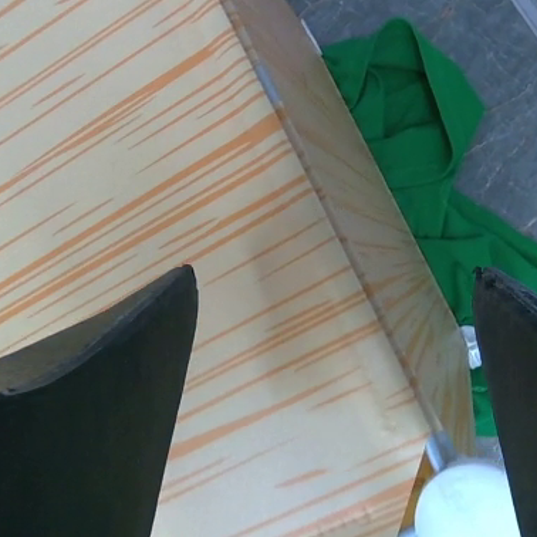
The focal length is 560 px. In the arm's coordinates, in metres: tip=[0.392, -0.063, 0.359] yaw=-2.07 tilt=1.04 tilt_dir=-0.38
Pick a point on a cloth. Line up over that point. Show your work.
Cloth: at (414, 104)
Going straight down, the gripper lands at: (346, 287)
Offset right in the picture ≈ 0.004 m
Offset up in the picture ≈ 0.165 m
Picture right, in the arm's axes = (cos(yaw), sin(yaw)) = (cos(-2.07), sin(-2.07)) = (-0.479, -0.878)
Picture up, in the arm's axes = (-sin(yaw), cos(yaw)) = (0.878, -0.479)
Move = offset right · picture right + offset up · picture up = 0.004 · (-0.479, -0.878) + 0.165 · (0.878, -0.479) = (0.143, -0.083) m
Target = tip + move = (0.392, -0.063) + (0.143, -0.083) = (0.535, -0.146) m
Length of the move = √(0.143² + (-0.083)²) = 0.165 m
Lined up before the move (within 0.02 m)? 0.165 ≥ 0.02, so no
